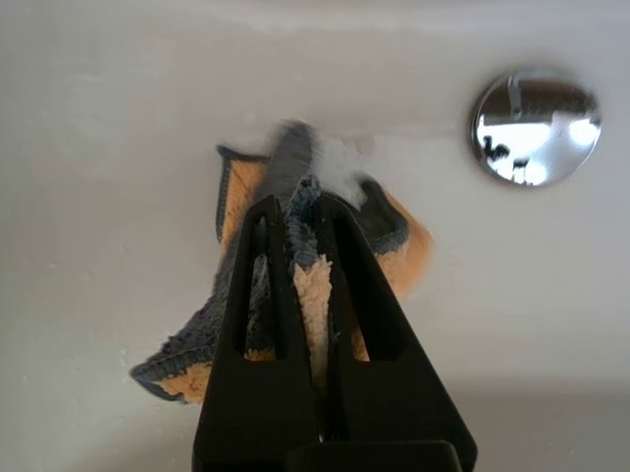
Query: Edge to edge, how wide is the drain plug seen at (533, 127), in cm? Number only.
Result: 7.2
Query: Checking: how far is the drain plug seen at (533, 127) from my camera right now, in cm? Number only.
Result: 28.5
